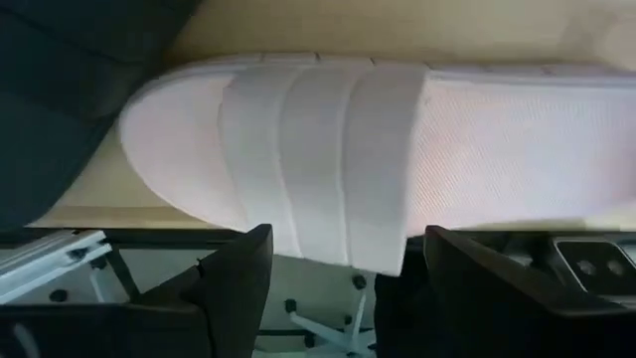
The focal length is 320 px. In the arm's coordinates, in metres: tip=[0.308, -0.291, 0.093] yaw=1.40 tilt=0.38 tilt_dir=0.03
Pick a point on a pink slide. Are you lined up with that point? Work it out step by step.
Pink slide: at (337, 159)
Where the gripper would land: (341, 187)
Error right in the image ≈ -0.001 m
Error up in the image ≈ 0.011 m
Image right, in the arm's axes = (cos(yaw), sin(yaw)) = (cos(1.40), sin(1.40)) = (0.170, 0.985)
Image up, in the arm's axes = (-sin(yaw), cos(yaw)) = (-0.985, 0.170)
Move = error right × image right + error up × image up = -0.001 × (0.170, 0.985) + 0.011 × (-0.985, 0.170) = (-0.011, 0.001) m
Target = tip + move = (0.308, -0.291) + (-0.011, 0.001) = (0.297, -0.290) m
Distance to move = √((-0.011)² + 0.001²) = 0.011 m
Lined up (within 0.02 m)? 0.011 < 0.02, so yes
